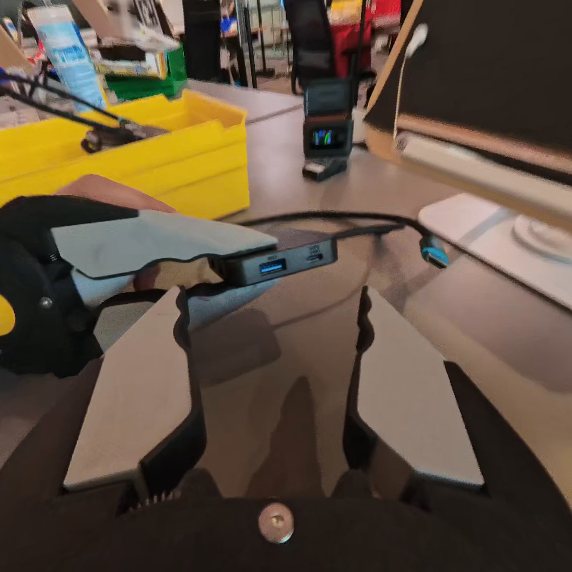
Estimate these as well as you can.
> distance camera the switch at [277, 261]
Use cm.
14.7 cm
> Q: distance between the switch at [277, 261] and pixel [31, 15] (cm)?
94.7 cm
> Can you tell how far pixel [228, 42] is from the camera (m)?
4.196 m
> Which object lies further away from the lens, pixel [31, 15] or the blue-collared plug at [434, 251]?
Pixel [31, 15]
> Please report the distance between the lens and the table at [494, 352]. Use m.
0.211 m
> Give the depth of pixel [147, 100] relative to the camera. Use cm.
44.6 cm
